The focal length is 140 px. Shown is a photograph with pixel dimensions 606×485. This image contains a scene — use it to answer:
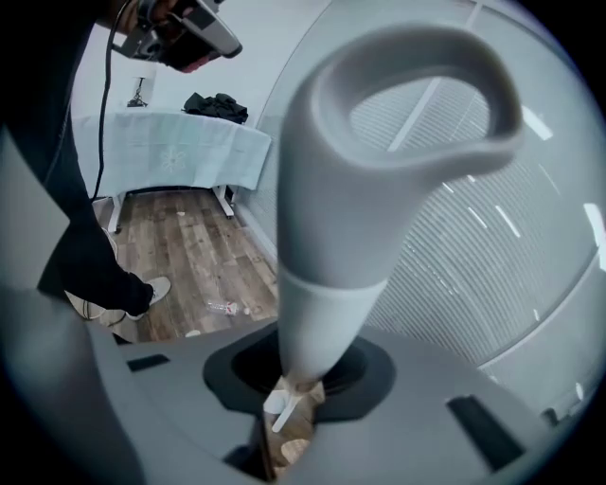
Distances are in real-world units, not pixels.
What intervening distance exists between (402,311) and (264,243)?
1046 millimetres

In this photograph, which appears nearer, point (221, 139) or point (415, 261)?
point (415, 261)

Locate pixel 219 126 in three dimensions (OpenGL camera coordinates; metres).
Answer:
(-0.498, 0.697, -0.624)

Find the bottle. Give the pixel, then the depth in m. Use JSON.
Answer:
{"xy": [225, 307], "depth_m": 0.704}

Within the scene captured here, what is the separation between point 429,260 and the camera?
47.9cm

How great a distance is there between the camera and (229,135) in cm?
70.3

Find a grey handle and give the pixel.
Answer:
(378,162)

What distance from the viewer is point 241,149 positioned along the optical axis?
817 millimetres

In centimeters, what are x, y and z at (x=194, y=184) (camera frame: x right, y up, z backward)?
(-72.1, 40.2, -76.8)

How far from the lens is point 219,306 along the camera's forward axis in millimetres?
689

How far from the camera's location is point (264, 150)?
36.16 inches

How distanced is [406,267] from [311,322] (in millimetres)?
668

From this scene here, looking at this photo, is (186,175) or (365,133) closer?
(365,133)

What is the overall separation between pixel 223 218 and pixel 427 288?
1.497m

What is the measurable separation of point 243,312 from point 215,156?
969mm

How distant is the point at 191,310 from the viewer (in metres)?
0.599

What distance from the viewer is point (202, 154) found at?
679 millimetres

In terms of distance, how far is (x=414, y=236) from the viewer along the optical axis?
50.9 cm

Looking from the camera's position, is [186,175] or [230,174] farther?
[230,174]
